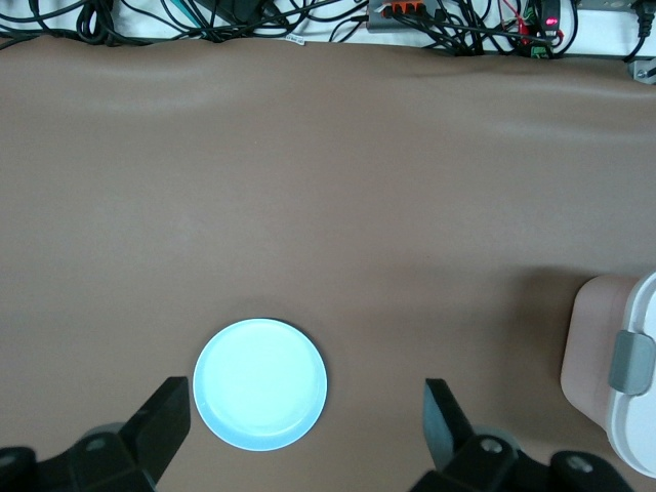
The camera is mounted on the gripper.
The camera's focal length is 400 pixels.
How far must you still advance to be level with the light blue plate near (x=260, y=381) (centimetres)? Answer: about 39.1 centimetres
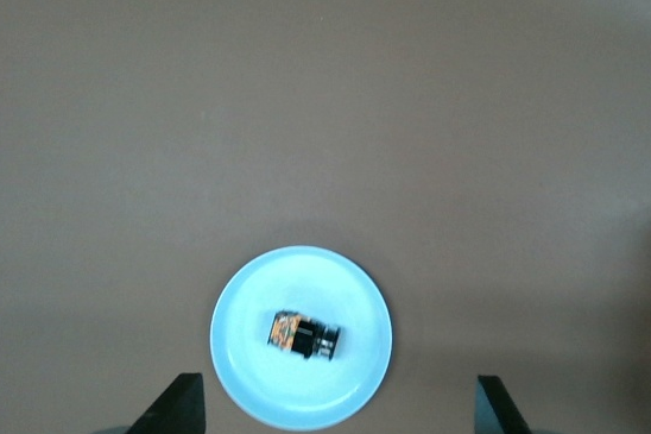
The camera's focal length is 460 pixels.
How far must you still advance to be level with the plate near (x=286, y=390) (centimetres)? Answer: about 30.9 centimetres
